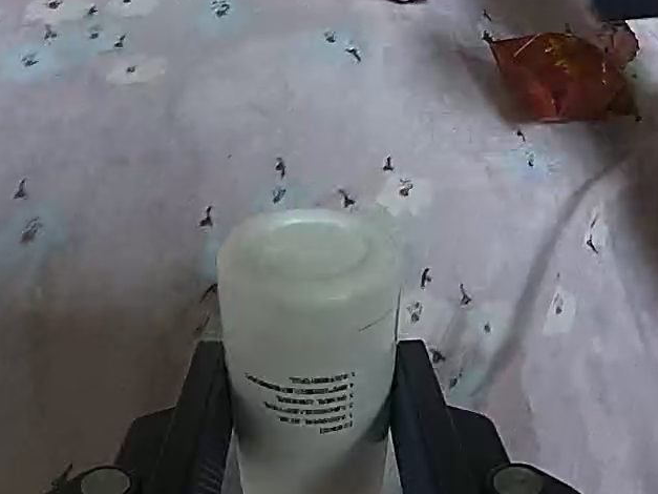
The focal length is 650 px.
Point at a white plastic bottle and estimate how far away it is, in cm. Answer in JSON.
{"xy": [312, 335], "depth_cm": 9.2}
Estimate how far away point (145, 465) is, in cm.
8.3
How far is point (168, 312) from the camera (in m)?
0.181
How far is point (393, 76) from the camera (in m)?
0.255
